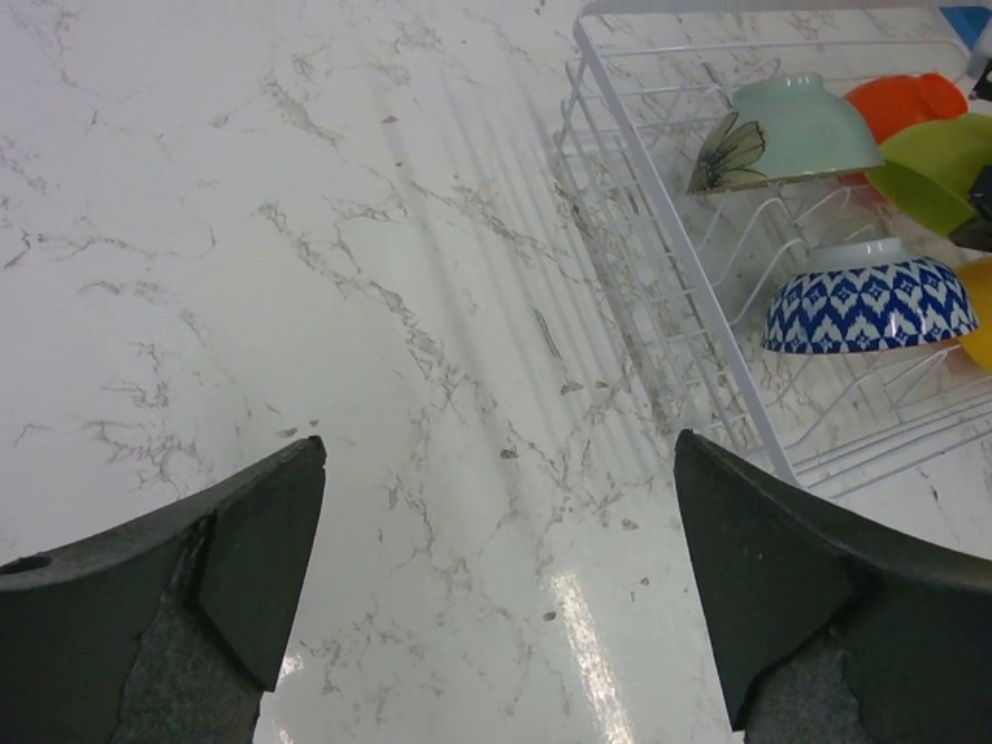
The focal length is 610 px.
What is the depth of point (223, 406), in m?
0.331
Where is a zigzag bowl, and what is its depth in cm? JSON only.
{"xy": [868, 306], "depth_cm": 32.3}
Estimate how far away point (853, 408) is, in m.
0.445
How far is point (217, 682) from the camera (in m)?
0.094
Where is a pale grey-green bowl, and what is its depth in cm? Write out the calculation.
Pixel: (791, 130)
Edges: (704, 143), (860, 117)
Span in the image = √((860 − 704)² + (143 − 117)²) = 158 px
Real span ≈ 9.4 cm
Distance = focal length × real span / span in the image = 610 × 9.4 / 158 = 36.3 cm
